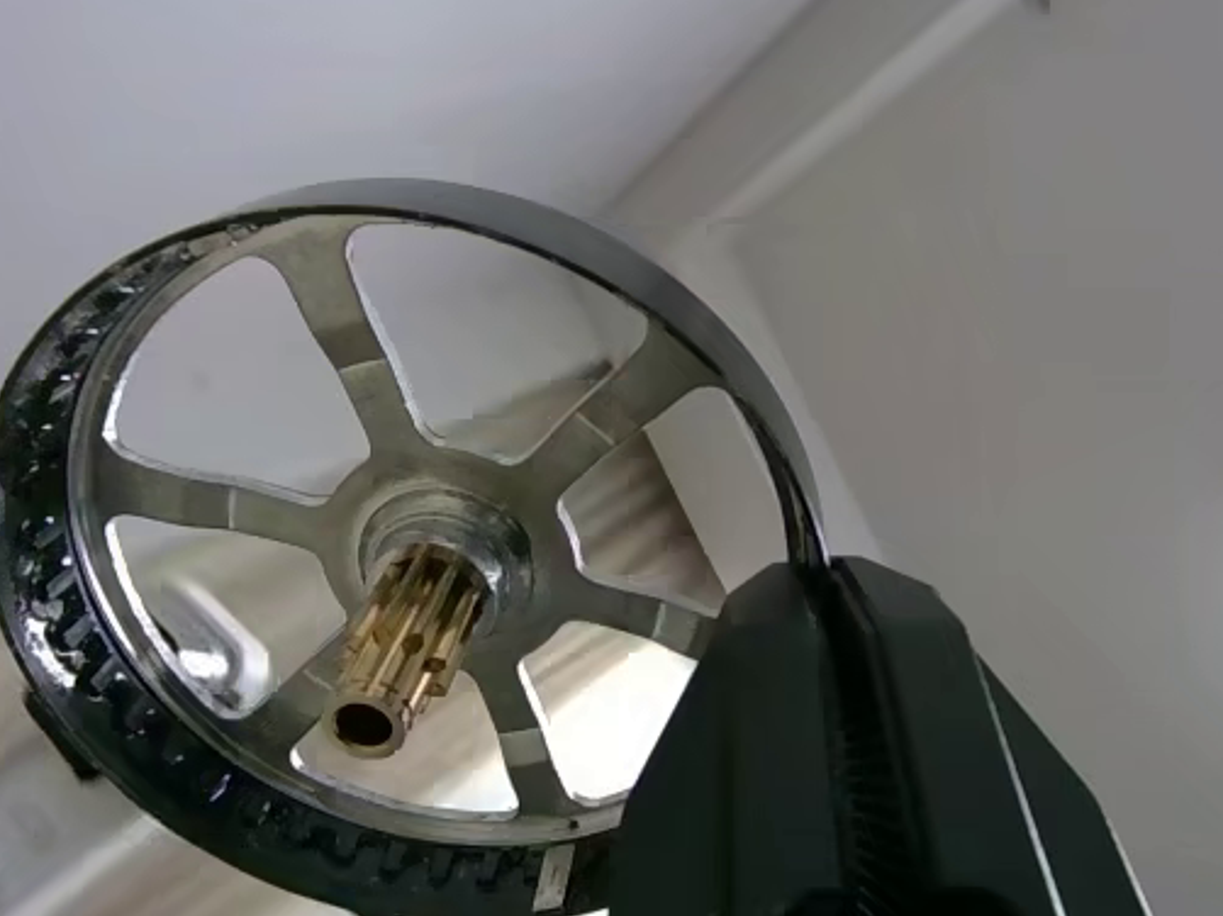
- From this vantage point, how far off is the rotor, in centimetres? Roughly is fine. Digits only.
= 11
